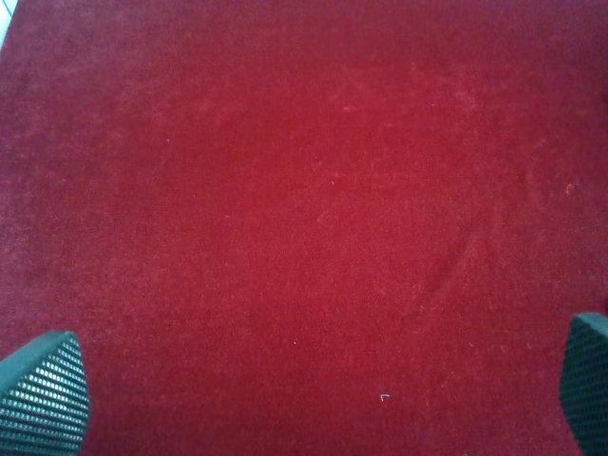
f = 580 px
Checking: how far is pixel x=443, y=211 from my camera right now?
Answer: Approx. 17 inches
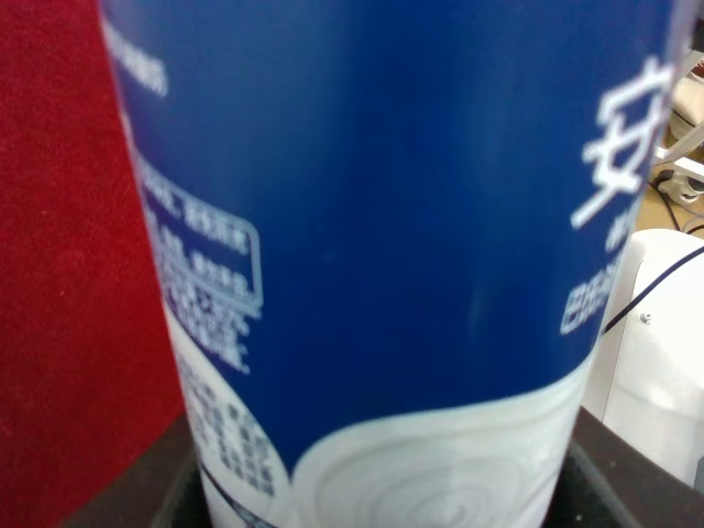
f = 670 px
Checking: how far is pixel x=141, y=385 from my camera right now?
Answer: Approx. 15 inches
